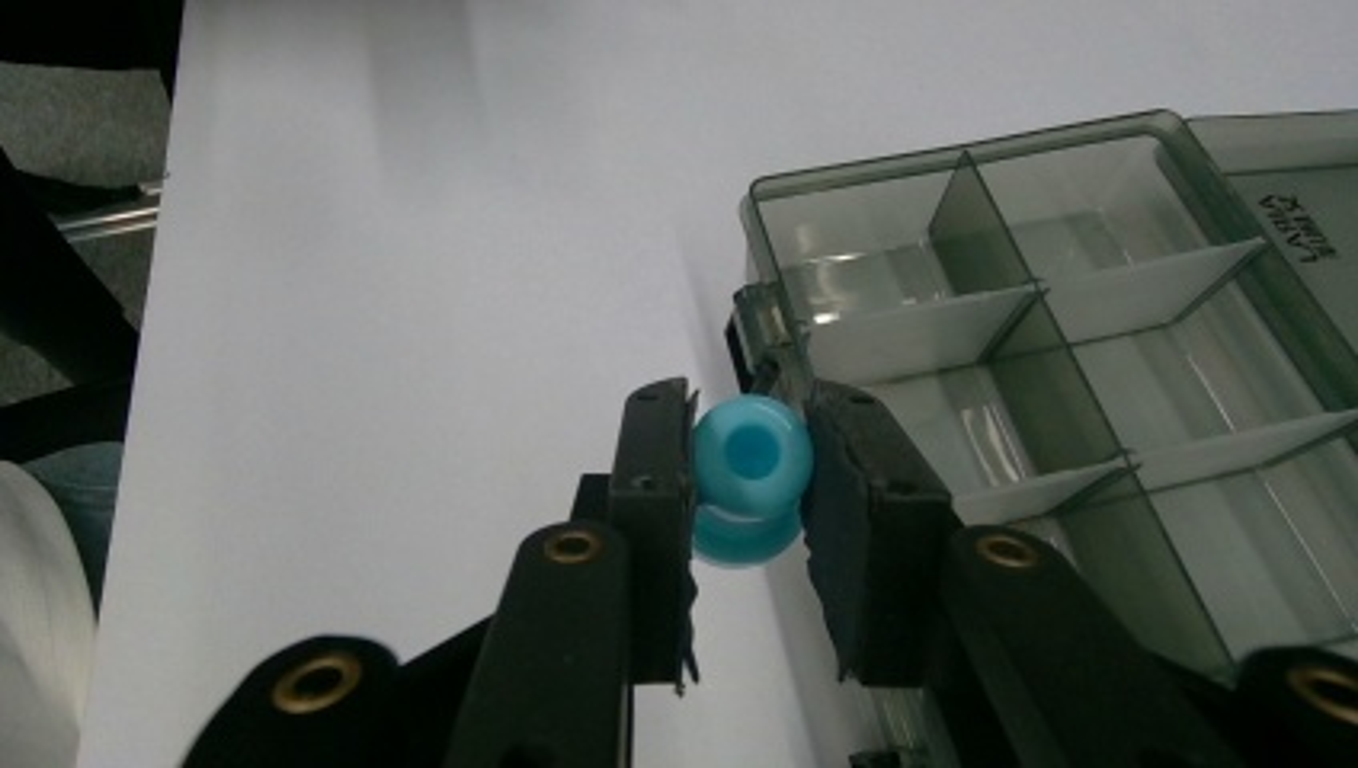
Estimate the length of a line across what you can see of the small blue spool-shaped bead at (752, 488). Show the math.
Physical size ≈ 2.4 cm
Opposite edges: (752, 395), (752, 564)
Size in the image = 564 - 395 = 169 px
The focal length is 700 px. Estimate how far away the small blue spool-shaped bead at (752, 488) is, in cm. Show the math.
Distance = focal length * physical size / size in the image = 700 * 2.4 / 169 = 9.9 cm
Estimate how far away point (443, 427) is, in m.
0.207
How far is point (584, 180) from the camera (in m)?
0.248
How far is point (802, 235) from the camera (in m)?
0.213
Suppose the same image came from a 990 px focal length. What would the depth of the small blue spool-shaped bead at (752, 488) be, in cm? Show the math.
Distance = focal length * physical size / size in the image = 990 * 2.4 / 169 = 14.1 cm
